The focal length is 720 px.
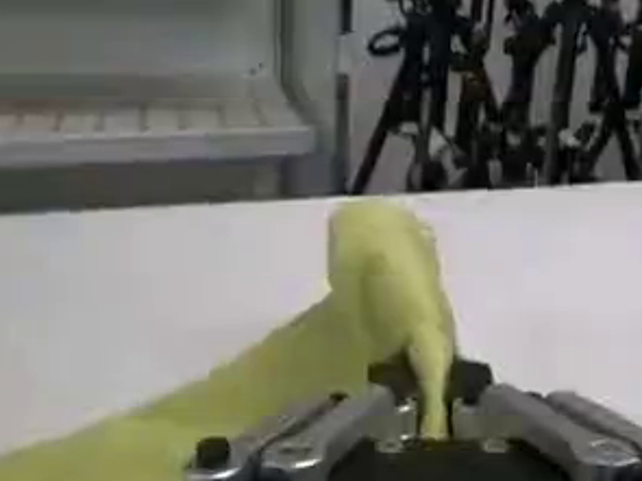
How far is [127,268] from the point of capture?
1.599 ft

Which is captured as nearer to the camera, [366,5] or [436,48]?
[436,48]

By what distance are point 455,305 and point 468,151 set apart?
0.713 m

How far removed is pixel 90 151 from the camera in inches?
38.79

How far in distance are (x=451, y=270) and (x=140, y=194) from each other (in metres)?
0.971

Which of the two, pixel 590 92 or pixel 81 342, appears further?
pixel 590 92

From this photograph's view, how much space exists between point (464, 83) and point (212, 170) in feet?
1.710

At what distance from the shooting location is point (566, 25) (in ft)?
4.052

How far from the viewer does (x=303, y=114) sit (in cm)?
109.1

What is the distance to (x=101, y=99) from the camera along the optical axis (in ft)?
3.813

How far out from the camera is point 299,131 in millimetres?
1025

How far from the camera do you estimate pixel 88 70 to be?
1.301 meters

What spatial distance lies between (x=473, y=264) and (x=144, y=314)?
22.1cm

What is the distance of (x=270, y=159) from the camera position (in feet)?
4.496

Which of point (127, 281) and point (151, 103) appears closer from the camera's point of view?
point (127, 281)

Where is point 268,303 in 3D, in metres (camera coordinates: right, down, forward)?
(-0.031, 0.038, 0.448)

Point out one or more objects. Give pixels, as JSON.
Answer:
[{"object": "t-shirt", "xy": [384, 279]}]

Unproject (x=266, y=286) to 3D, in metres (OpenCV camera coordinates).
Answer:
(-0.034, 0.029, 0.469)
